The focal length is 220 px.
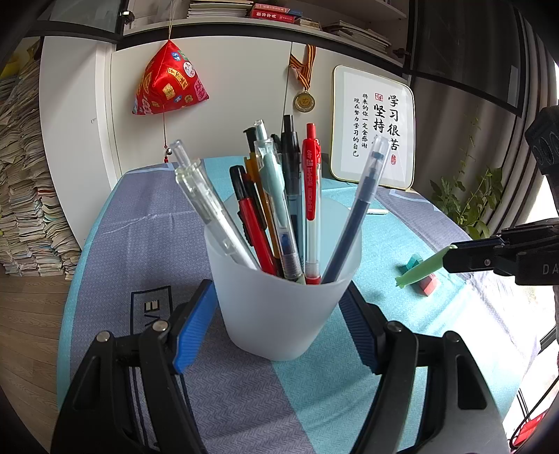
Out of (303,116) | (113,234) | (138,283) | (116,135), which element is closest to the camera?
(138,283)

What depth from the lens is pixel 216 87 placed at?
0.475 metres

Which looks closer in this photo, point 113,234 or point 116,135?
point 113,234

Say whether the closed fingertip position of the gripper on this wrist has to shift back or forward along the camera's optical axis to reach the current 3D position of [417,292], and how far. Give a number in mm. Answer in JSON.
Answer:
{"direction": "forward", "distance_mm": 56}

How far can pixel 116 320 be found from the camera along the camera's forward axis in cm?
12.5

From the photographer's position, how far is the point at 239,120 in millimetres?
562

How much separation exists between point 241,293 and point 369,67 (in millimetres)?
830

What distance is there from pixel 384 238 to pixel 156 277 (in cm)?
26.5

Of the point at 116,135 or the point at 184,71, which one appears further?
the point at 116,135

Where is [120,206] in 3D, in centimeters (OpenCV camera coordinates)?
(-23.2, -3.1, 24.6)

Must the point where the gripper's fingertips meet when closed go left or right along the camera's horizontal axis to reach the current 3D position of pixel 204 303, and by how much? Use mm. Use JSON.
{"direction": "left", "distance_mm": 37}

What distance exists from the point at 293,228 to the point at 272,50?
613 millimetres

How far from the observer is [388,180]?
38.1 centimetres

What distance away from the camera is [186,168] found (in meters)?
0.071

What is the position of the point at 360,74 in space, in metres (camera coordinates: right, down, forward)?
(0.161, -0.311, 0.328)

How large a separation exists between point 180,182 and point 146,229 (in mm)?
190

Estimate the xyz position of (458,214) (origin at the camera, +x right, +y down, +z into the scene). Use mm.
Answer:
(526, -42, 470)

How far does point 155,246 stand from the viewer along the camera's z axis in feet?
0.655

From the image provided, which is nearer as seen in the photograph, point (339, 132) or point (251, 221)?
point (251, 221)

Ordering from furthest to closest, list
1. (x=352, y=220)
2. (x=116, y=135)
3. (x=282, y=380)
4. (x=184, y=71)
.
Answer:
(x=116, y=135), (x=184, y=71), (x=282, y=380), (x=352, y=220)

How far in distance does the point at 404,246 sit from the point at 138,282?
306mm

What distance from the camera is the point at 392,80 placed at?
334mm

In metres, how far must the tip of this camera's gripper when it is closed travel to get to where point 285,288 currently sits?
0.057

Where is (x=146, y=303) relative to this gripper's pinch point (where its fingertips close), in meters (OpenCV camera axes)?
(-0.112, 0.028, 0.016)

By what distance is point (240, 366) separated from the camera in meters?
0.122

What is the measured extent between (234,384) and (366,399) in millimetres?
91

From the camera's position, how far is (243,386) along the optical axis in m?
0.111
